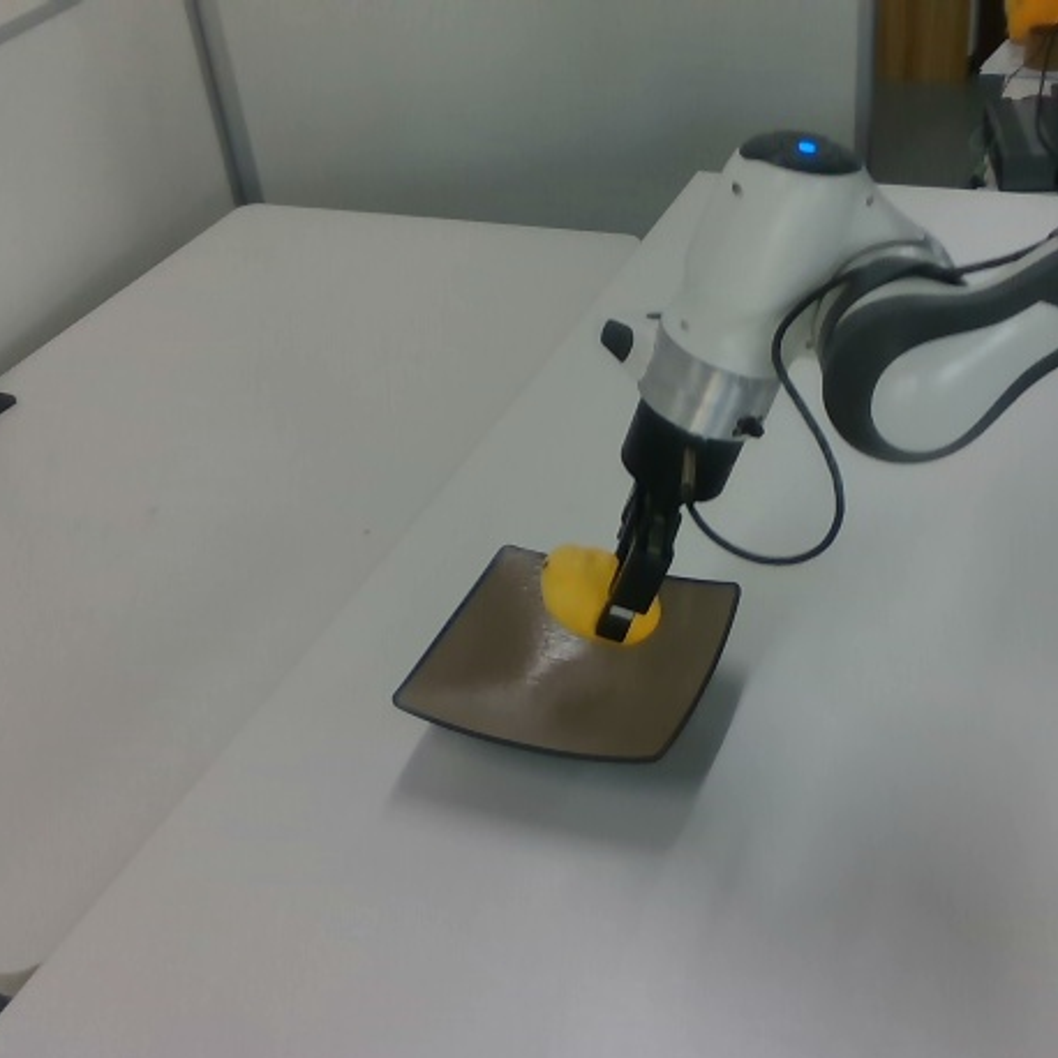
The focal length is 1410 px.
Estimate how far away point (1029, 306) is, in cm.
75.9
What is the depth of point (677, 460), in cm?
90.0
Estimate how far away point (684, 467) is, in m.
0.902
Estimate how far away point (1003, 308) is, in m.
0.759
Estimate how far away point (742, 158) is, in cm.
81.3
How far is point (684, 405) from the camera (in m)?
0.872
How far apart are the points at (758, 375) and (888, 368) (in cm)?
11.4
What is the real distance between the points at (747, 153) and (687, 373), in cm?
13.4
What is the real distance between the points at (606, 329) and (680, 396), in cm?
8.5
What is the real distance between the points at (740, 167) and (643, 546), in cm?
24.3
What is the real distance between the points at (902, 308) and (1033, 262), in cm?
7.4
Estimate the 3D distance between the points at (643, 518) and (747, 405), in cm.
10.7
